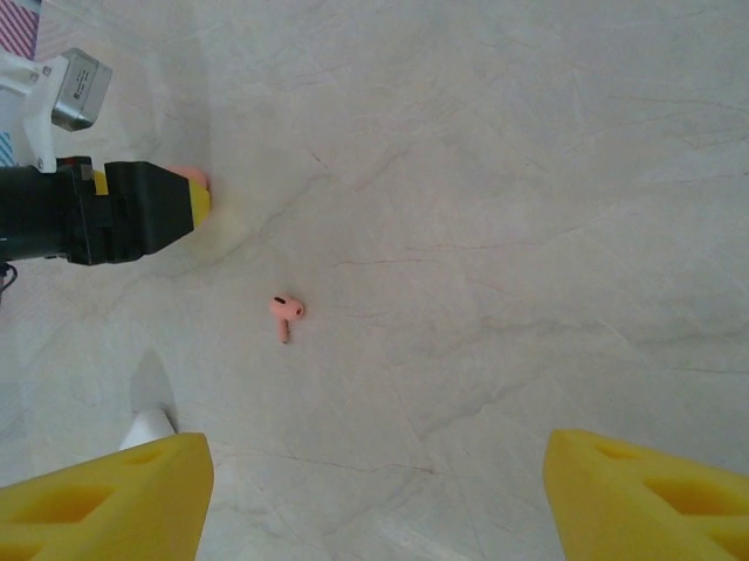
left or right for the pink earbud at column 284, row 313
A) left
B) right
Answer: A) left
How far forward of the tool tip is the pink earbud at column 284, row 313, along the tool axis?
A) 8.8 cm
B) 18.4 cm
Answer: B) 18.4 cm
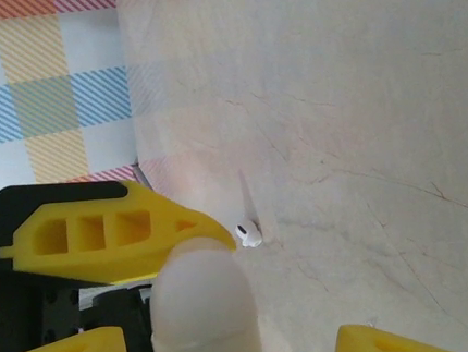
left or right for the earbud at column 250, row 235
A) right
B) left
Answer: A) right
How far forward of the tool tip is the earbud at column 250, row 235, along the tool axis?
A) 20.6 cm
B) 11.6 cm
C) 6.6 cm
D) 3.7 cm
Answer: A) 20.6 cm
